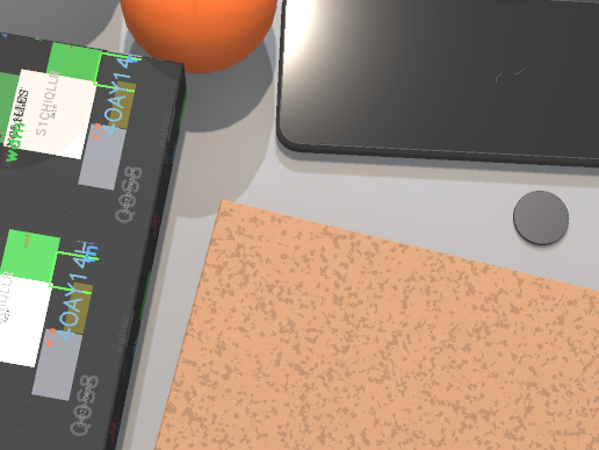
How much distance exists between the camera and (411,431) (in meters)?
0.534

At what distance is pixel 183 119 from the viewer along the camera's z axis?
59.0 centimetres

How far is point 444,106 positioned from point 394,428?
0.450ft

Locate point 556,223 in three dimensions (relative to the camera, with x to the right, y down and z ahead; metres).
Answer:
(0.105, 0.000, 0.582)

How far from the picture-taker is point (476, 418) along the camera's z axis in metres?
0.536

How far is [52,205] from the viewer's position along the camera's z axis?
1.776ft

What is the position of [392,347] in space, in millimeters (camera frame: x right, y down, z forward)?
(35, 46, 542)

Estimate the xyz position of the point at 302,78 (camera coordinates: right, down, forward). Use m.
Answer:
(0.001, -0.060, 0.588)

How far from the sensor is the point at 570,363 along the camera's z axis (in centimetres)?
54.3

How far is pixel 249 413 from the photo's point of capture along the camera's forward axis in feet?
1.752

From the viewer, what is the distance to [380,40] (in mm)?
593

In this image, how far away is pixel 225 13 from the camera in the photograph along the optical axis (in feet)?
1.795

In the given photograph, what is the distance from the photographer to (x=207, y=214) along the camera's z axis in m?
0.580
